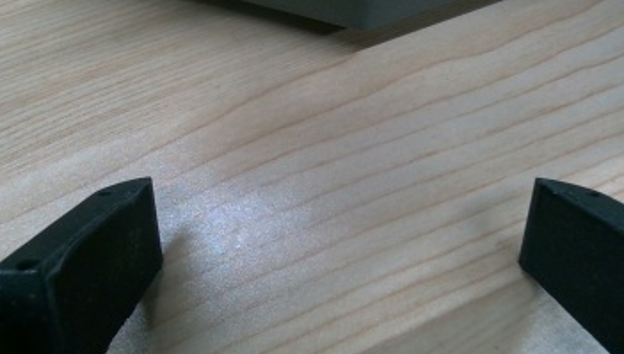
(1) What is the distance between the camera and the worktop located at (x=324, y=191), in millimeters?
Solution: 144
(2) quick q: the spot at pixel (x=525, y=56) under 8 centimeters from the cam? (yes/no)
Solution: no
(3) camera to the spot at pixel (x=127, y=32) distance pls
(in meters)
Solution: 0.178
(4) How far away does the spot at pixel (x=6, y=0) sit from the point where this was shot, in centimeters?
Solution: 18.6
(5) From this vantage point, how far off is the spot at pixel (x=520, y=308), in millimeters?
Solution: 126
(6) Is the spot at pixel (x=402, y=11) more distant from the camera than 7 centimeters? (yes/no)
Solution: yes
